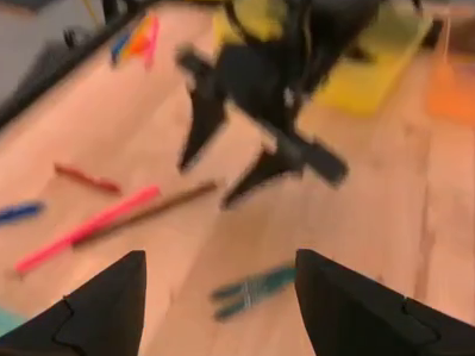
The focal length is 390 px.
<question>how far forward must the claw go to be level with the blue pen at pixel column 16, row 212
I need it in inches.</question>
<answer>around 10.5 in</answer>
<question>Estimate the left/right move needed to align the gripper with the blue pen at pixel column 16, row 212. I need it in inches.</question>
<answer>7.3 in to the left</answer>
<question>How far is the long pink pencil at pixel column 145, row 194 beyond where the jaws currently end, along the gripper axis, in inches?</question>
<answer>around 11.3 in</answer>
<question>You're trying to reach the long pink pencil at pixel column 145, row 194. Move left or right?</question>
<answer>left</answer>
